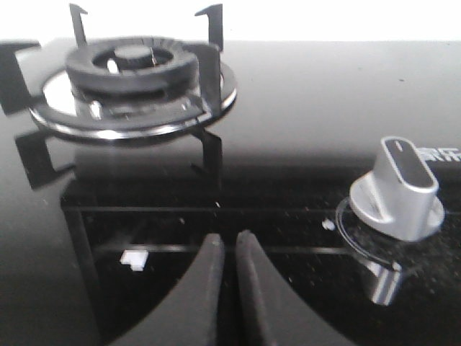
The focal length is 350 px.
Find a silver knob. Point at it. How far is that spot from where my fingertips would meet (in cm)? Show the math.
Where the fingertips would meet: at (229, 259), depth ≈ 11.6 cm
Silver knob: at (394, 198), depth ≈ 16.2 cm
Ahead = object depth - fingertip depth = 16.2 - 11.6 = 4.6 cm
Right of the fingertips ≈ 7.4 cm
Down from the fingertips ≈ -1.5 cm
Total distance = √(ahead² + right² + down²) = √(4.6² + 7.4² + (-1.5)²) = 8.8 cm
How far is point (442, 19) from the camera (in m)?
0.555
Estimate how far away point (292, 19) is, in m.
0.563
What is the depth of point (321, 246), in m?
0.177
